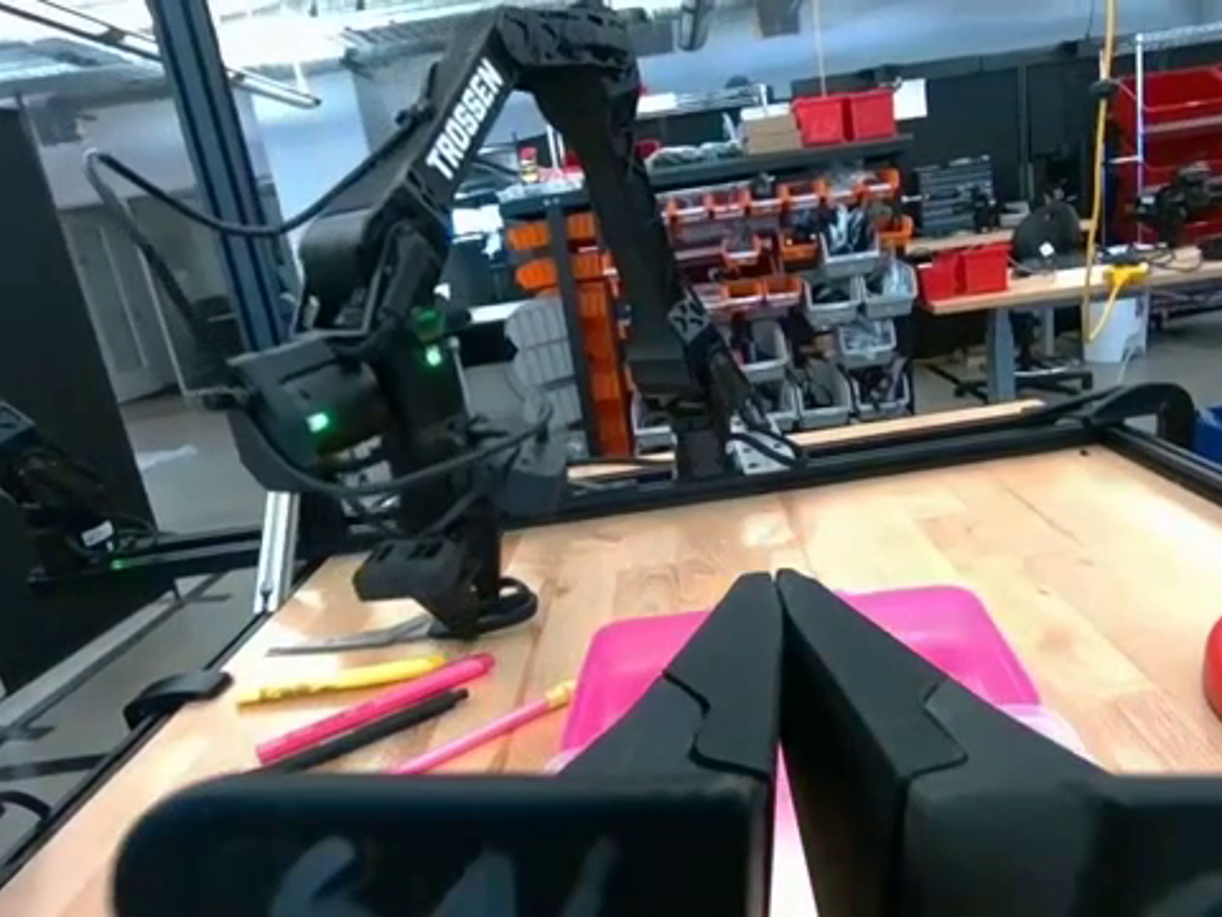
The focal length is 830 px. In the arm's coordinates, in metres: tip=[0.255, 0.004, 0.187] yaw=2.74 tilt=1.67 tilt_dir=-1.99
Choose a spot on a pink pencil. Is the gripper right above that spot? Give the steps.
Pink pencil: at (530, 711)
Going straight down, the gripper lands: below the picture
Offset right in the picture ~ -0.127 m
Offset up in the picture ~ 0.298 m
Picture right, in the arm's axes = (cos(yaw), sin(yaw)) = (cos(2.74), sin(2.74)) = (-0.920, 0.391)
Picture up, in the arm's axes = (-sin(yaw), cos(yaw)) = (-0.391, -0.920)
Move = offset right * picture right + offset up * picture up = -0.127 * (-0.920, 0.391) + 0.298 * (-0.391, -0.920) = (0.000, -0.324) m
Goal = tip + move = (0.255, 0.004) + (0.000, -0.324) = (0.255, -0.320) m
Length of the move = sqrt(0.000**2 + (-0.324)**2) = 0.324 m
Lined up (within 0.02 m)? 0.324 >= 0.02, so no
